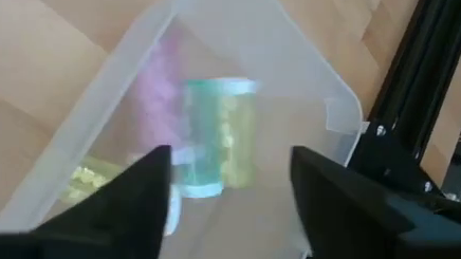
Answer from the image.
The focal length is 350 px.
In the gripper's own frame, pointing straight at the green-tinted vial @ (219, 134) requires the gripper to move down.
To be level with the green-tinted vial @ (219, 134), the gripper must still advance 0.09 meters.
